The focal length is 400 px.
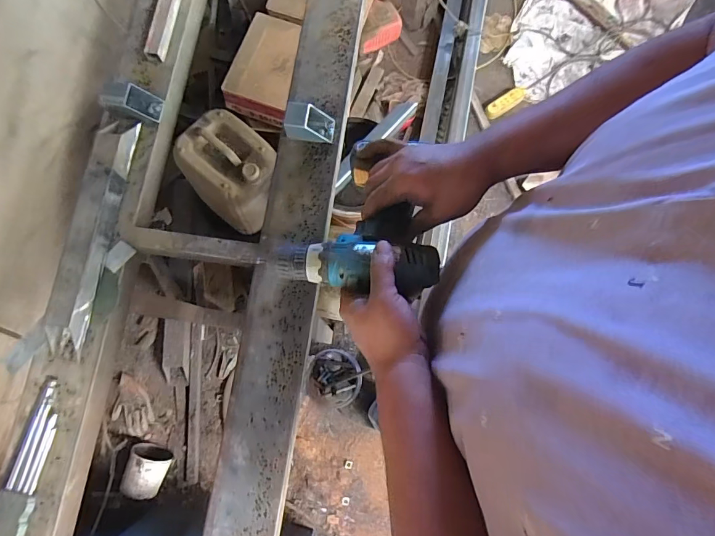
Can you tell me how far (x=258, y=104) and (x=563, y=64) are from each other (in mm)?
1234

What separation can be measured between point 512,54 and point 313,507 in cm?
179.0

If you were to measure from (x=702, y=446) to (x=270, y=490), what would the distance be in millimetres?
514

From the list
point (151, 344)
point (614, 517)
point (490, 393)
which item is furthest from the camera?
point (151, 344)

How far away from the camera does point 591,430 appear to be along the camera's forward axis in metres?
0.192

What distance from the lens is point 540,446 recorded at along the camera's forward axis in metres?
0.213

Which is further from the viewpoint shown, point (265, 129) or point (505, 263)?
point (265, 129)

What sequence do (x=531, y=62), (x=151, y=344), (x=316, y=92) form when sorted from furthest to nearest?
(x=531, y=62) → (x=151, y=344) → (x=316, y=92)

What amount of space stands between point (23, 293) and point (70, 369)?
0.707 meters

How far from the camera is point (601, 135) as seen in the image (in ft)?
1.055

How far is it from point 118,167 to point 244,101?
0.621 m

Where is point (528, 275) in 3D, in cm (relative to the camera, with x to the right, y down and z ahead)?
(12.5, 0.6, 30.5)

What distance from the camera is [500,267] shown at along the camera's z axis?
35.1cm

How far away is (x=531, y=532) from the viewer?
0.209 m

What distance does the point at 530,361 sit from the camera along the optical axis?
237mm

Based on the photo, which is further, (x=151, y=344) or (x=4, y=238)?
(x=151, y=344)

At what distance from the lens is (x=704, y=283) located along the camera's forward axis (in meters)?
0.192

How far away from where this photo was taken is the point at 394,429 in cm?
37.3

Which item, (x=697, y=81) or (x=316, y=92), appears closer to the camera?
(x=697, y=81)

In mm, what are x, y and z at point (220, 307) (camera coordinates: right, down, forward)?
(-475, 135, 1368)

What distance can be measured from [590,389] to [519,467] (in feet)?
0.196

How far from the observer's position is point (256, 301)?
23.37 inches

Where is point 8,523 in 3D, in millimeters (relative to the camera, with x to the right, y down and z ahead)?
(-448, 327, 496)
